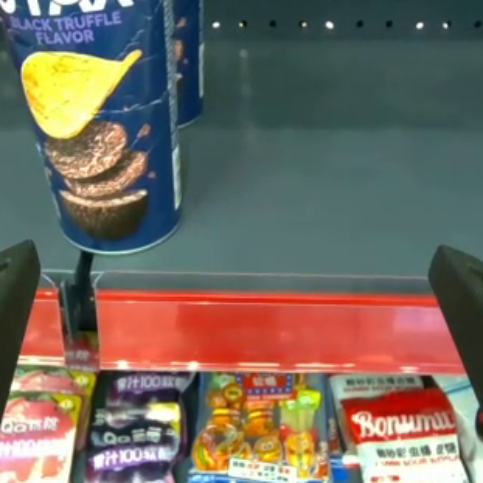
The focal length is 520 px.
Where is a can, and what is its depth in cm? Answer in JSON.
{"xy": [87, 41], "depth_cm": 18.7}
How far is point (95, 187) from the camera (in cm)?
23.1
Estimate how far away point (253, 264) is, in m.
0.253
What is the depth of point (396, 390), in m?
0.638
